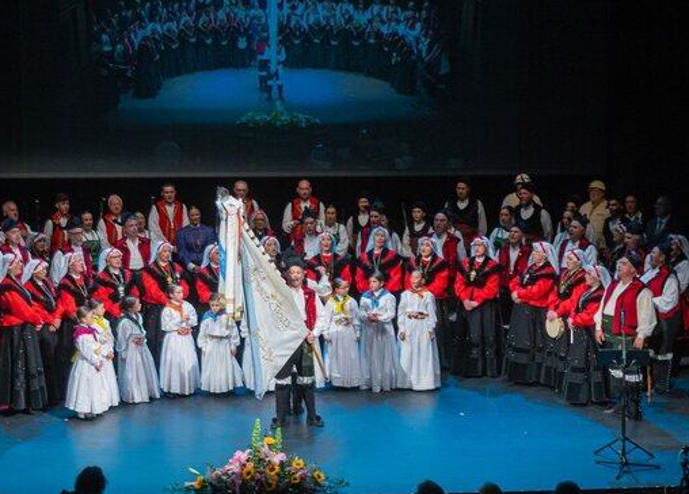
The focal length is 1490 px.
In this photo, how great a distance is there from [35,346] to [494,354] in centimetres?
463

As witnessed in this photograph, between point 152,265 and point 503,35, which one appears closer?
point 152,265

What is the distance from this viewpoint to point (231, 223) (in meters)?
12.7

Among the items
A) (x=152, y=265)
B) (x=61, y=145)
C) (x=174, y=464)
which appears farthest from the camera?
(x=61, y=145)

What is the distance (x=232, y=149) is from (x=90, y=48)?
2068mm

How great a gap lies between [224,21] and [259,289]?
18.6 ft

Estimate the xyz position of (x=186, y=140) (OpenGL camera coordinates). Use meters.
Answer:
(-1.90, 1.28, -17.84)

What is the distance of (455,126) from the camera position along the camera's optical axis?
18.0 metres

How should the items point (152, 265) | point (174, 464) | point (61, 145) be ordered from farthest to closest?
point (61, 145) > point (152, 265) > point (174, 464)

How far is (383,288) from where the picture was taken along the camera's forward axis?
48.3ft

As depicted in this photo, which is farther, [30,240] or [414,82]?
[414,82]

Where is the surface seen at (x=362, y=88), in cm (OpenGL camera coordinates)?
(22, 190, -1789)

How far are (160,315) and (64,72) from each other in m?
4.28

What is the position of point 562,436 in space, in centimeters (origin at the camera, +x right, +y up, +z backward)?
(192, -167, -1319)

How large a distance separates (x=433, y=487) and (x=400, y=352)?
552 cm

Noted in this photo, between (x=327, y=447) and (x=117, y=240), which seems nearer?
(x=327, y=447)

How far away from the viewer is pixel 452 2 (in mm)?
17718

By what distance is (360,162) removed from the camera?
17.9 meters

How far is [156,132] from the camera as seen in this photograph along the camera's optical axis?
701 inches

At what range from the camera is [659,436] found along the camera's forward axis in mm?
13134

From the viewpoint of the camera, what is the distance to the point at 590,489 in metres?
11.4

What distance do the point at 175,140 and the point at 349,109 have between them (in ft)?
6.95

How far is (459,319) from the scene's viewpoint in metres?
15.2
